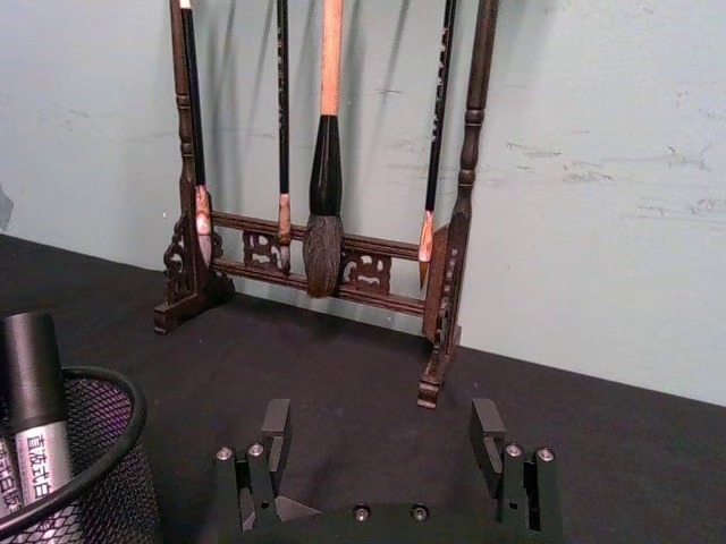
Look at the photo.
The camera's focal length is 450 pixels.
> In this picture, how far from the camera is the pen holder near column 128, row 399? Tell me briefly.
Approximately 17.7 centimeters.
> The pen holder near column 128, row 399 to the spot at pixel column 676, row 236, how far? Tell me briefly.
Approximately 35.6 centimeters.
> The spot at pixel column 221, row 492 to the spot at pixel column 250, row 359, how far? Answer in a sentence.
My estimate is 25.5 centimeters.
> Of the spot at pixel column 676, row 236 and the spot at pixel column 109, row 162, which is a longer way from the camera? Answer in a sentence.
The spot at pixel column 109, row 162 sits farther back.
